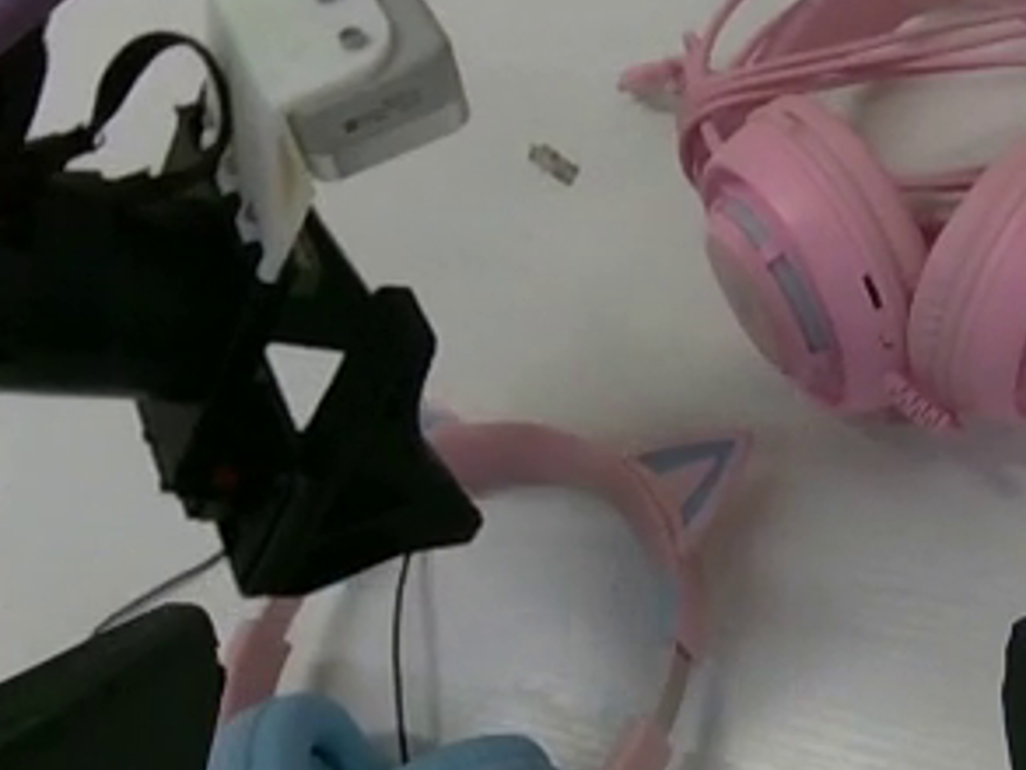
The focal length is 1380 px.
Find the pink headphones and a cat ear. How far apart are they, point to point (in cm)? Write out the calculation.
Pink headphones: at (989, 316), depth ≈ 39.2 cm
Cat ear: at (702, 474), depth ≈ 48.3 cm
Offset in the image plane ≈ 9.1 cm
Depth offset = 48.3 − 39.2 = 9.1 cm
Distance = √(offset in the image plane² + depth offset²) = √(9.1² + 9.1²) = 12.9 cm
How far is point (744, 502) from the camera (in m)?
0.501
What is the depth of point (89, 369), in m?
0.338
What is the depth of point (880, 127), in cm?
53.4
